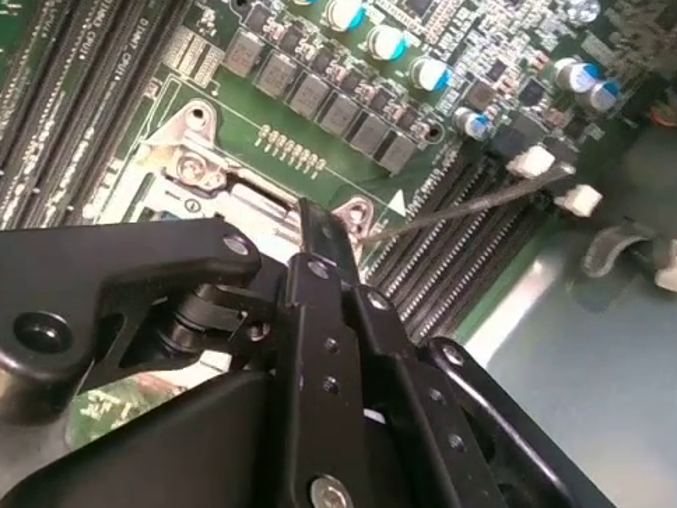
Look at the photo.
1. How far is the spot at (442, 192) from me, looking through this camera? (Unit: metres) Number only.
0.176
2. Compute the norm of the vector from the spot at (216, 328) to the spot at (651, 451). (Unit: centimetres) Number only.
10.9
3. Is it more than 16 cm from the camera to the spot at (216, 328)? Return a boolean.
False
